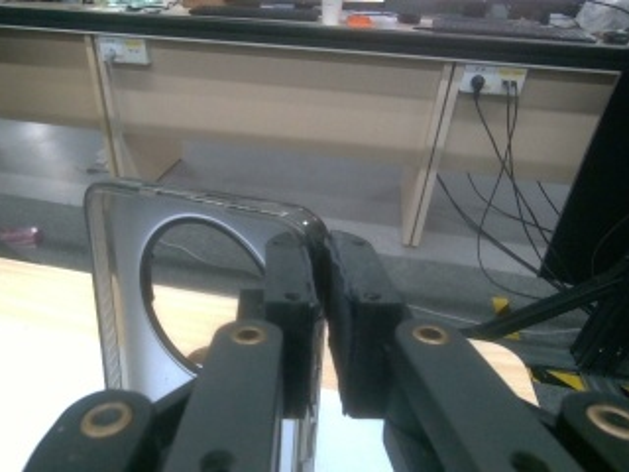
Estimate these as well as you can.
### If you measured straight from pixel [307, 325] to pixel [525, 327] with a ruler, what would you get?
Around 1.26 metres.

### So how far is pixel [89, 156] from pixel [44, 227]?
My estimate is 0.69 metres.

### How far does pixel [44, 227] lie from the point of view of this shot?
1.58 metres, roughly.

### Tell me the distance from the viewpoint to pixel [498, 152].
About 1.41 metres from the camera.

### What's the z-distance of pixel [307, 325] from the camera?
Depth: 0.08 metres.

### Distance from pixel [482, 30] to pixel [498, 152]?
I'd say 0.37 metres.

